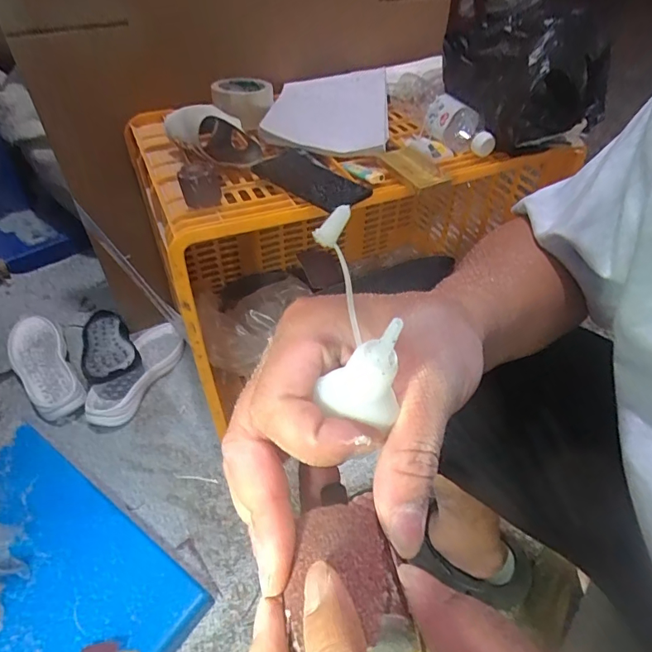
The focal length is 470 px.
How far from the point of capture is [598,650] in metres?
0.428

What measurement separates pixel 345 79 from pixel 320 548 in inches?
33.52

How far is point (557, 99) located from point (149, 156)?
1.893 ft

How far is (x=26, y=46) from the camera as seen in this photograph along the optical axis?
668 mm

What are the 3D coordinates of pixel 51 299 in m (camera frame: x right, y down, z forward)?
(-0.679, -0.067, 1.155)

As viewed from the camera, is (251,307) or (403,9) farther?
(403,9)

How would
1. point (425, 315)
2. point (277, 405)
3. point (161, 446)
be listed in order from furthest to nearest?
point (161, 446) → point (425, 315) → point (277, 405)

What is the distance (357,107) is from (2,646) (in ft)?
3.186

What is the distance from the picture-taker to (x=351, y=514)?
0.519ft

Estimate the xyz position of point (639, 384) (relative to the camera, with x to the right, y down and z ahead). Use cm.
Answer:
(20.0, 3.7, 29.8)

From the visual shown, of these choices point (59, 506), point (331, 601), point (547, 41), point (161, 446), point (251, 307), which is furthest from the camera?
point (251, 307)

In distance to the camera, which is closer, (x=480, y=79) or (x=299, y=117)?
(x=480, y=79)

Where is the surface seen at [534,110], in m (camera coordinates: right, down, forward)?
(0.267, -0.275, 0.596)

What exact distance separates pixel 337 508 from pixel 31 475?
0.813 meters

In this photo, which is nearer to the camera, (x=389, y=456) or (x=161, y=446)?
(x=389, y=456)

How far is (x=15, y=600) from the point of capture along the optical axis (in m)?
0.647

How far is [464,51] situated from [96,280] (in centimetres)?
100.9

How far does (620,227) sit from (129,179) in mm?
975

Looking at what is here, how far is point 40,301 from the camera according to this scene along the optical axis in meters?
1.151

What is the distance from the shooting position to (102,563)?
68.1cm

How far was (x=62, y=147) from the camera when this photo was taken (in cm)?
97.3

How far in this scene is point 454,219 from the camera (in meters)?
1.089

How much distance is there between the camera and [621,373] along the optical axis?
0.310 metres
